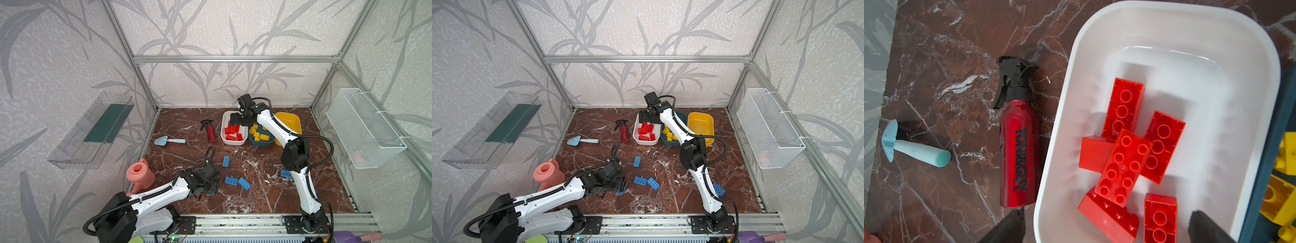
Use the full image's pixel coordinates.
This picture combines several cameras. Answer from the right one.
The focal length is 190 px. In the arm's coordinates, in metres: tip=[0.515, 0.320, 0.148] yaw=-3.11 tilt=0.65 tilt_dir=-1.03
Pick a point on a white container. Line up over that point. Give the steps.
White container: pixel (1161, 5)
Going straight down, the gripper lands at: (1133, 176)
Gap right in the picture ≈ 0.030 m
Gap up in the picture ≈ 0.137 m
Picture right, in the arm's axes = (cos(yaw), sin(yaw)) = (cos(-3.11), sin(-3.11)) = (-1.000, -0.032)
Picture up, in the arm's axes = (-sin(yaw), cos(yaw)) = (0.032, -1.000)
Move = gap right × picture right + gap up × picture up = 0.030 × (-1.000, -0.032) + 0.137 × (0.032, -1.000) = (-0.026, -0.138) m
Goal = tip + move = (0.515, 0.320) + (-0.026, -0.138) = (0.489, 0.182) m
Distance to move = √((-0.026)² + (-0.138)²) = 0.140 m
Lined up to begin with (within 0.02 m)? 0.140 ≥ 0.02, so no
